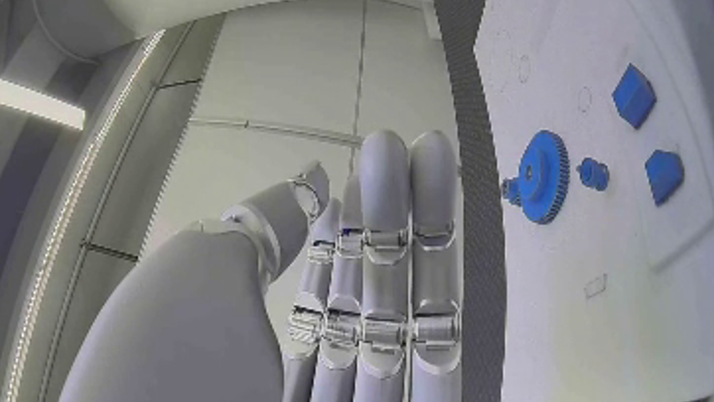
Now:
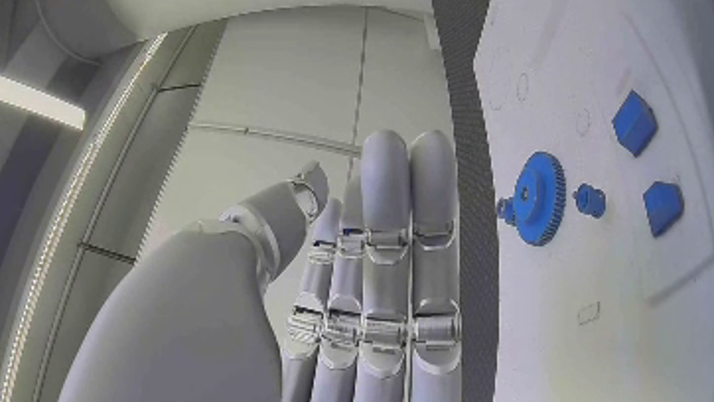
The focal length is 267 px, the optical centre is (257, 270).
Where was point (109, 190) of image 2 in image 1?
[110, 189]
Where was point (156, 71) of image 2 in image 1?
[155, 69]
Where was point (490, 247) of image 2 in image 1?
[495, 228]
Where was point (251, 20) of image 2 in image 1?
[249, 15]
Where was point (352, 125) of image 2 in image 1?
[352, 119]
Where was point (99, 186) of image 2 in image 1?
[100, 185]
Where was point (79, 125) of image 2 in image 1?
[79, 125]
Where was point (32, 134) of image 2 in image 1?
[32, 136]
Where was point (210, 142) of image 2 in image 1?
[210, 138]
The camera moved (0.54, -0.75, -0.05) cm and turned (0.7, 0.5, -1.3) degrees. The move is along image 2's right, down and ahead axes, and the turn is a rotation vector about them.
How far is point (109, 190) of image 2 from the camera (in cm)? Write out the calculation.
In image 1: (110, 189)
Lens distortion: too large to triangulate
Depth by eye ~ 183.5 cm
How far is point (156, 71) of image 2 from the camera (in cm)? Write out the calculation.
In image 1: (155, 69)
Lens distortion: too large to triangulate
Depth by eye ~ 204.6 cm
